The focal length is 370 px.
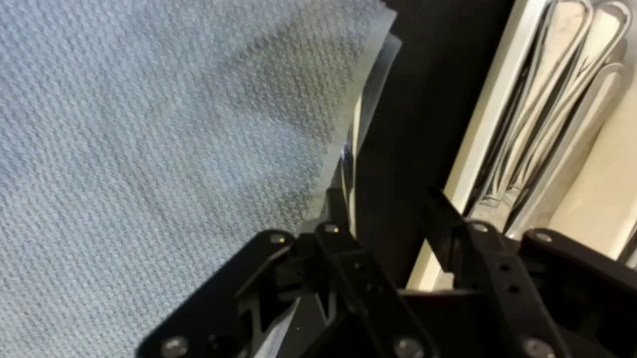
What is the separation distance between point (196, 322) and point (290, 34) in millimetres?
145

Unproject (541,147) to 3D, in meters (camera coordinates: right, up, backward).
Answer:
(0.129, 0.019, -0.214)

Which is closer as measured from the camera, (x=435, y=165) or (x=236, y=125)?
(x=236, y=125)

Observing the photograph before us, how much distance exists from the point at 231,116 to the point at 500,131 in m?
0.149

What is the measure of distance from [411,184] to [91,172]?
0.592ft

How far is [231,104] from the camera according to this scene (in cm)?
19.4

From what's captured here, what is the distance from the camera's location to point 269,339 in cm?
23.3

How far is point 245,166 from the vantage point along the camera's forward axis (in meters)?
0.202

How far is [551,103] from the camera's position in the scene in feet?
0.679

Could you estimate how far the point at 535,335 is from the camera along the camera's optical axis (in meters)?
0.072

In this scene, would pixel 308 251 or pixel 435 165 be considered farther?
pixel 435 165

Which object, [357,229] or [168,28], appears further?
[357,229]

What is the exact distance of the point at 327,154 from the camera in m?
0.199

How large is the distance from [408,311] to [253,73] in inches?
5.86

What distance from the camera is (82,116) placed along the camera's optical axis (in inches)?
7.47

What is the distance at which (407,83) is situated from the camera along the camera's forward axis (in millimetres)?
209

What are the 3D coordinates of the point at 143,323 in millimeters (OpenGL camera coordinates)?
(-107, -87, -219)
